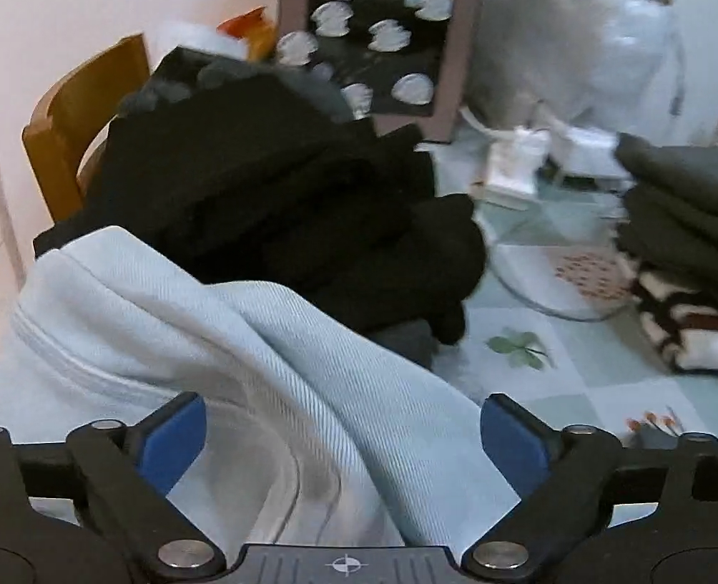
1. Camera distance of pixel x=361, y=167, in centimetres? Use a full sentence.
In this image, the depth of pixel x=361, y=167 is roughly 27.9 centimetres.
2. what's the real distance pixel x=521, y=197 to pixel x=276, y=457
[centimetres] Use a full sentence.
A straight line from pixel x=521, y=197 to pixel x=276, y=457 would be 51.5 centimetres long.
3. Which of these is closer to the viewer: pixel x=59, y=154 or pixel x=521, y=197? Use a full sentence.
In the depth comparison of pixel x=59, y=154 and pixel x=521, y=197, the closer one is pixel x=59, y=154.
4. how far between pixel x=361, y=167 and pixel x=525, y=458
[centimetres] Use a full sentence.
Pixel x=361, y=167 and pixel x=525, y=458 sit about 20.5 centimetres from each other.
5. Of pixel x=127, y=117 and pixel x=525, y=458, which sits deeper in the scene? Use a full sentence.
Between pixel x=525, y=458 and pixel x=127, y=117, the one that lies farther from the camera is pixel x=127, y=117.
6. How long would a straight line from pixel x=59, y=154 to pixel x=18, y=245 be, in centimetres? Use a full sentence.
The segment joining pixel x=59, y=154 and pixel x=18, y=245 has a length of 72.3 centimetres.
